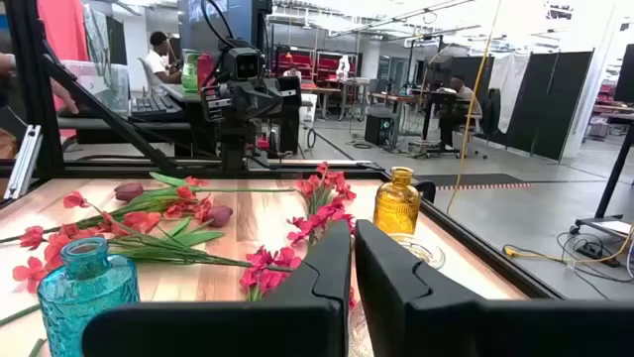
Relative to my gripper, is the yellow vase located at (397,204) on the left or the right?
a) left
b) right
b
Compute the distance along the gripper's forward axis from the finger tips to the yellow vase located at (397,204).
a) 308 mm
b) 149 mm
a
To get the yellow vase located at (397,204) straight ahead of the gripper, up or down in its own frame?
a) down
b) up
a
